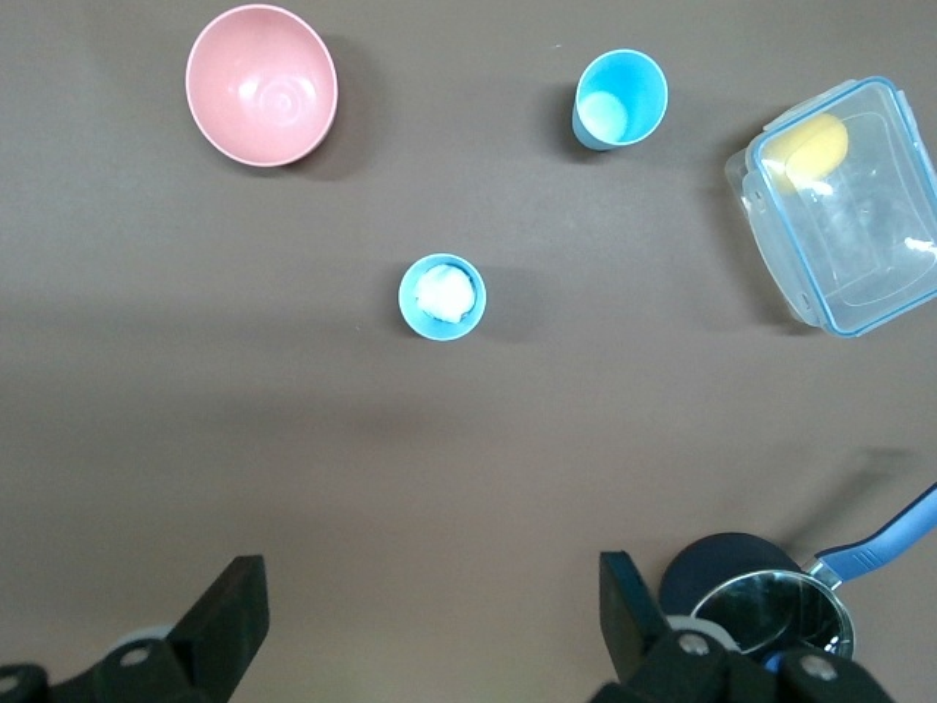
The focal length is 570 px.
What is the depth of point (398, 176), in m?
0.556
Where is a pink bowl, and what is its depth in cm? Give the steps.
Position in the image: (261, 81)
Edge pixels: (186, 85), (337, 85)
Apparent size = 337 - 186 = 151 px
True size ≈ 13.2 cm
Depth = focal length × true size / apparent size = 570 × 13.2 / 151 = 49.8 cm
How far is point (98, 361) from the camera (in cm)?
59.0
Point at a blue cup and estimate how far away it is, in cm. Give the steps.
Position in the image: (620, 106)
Edge pixels: (620, 50), (620, 145)
Apparent size = 145 - 50 = 95 px
True size ≈ 8.7 cm
Depth = focal length × true size / apparent size = 570 × 8.7 / 95 = 52.2 cm
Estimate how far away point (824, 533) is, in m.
0.616
